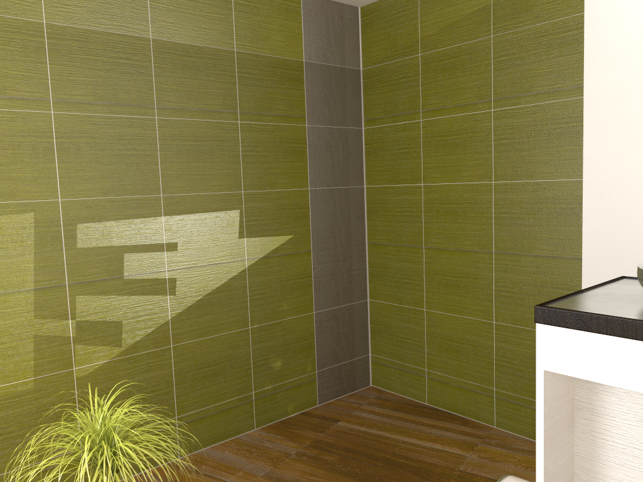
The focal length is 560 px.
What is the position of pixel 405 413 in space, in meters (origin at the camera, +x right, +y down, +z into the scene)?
(0.56, 1.14, 3.67)

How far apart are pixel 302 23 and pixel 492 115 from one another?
1355 millimetres

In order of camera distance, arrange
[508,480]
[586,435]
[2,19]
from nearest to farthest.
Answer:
1. [508,480]
2. [586,435]
3. [2,19]

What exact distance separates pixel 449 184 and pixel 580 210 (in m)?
0.83

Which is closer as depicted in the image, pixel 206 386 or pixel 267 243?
pixel 206 386

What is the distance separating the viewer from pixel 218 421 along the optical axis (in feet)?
10.9

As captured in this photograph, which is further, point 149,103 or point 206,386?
point 206,386

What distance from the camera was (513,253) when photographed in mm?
3202

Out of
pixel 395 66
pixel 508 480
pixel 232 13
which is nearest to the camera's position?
pixel 508 480

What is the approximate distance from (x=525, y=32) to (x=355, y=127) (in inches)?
51.6

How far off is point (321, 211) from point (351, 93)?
869mm

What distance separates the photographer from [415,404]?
150 inches

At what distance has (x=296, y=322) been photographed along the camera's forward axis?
12.1 ft

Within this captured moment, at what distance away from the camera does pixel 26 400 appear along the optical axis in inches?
103

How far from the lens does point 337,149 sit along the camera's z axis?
3.85 metres

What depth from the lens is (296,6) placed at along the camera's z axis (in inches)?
140

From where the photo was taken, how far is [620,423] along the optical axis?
1731 mm

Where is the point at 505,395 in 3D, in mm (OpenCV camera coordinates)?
(1102, 926, 3331)

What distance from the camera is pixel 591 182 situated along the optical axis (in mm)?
2839

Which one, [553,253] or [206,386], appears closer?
[553,253]

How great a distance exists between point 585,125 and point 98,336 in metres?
2.70

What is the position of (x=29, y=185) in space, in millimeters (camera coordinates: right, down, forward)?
(-1358, -259, 2592)

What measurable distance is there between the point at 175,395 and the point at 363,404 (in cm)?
135
